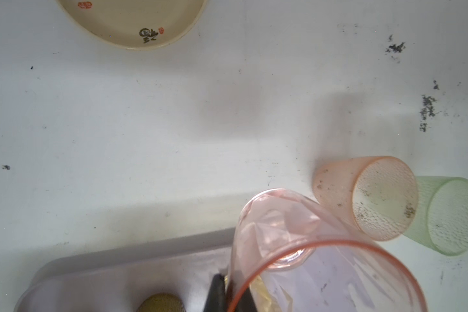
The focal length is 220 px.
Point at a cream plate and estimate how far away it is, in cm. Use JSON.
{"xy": [139, 9], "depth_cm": 22.1}
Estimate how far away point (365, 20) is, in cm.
27.4
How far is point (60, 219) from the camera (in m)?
0.218
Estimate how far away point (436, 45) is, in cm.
29.7
